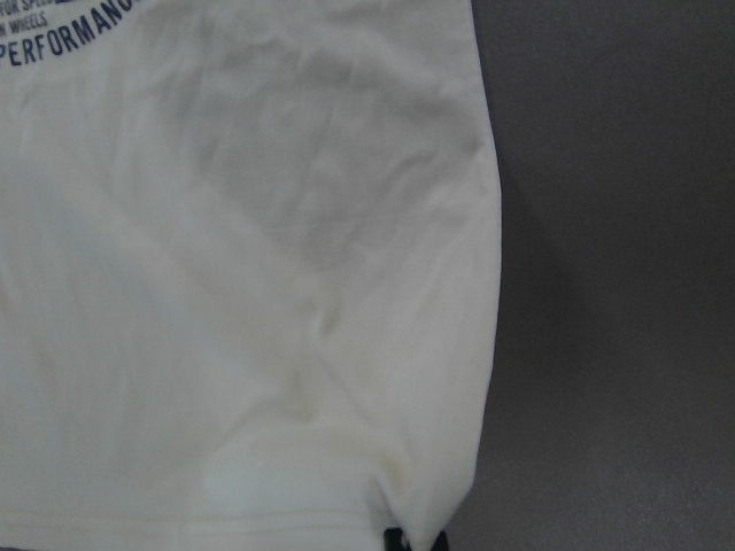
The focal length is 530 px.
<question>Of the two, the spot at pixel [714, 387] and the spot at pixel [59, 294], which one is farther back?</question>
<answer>spot at pixel [59, 294]</answer>
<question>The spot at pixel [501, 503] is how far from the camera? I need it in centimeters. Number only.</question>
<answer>22</answer>
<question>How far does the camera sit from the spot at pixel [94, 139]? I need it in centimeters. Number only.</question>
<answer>23</answer>
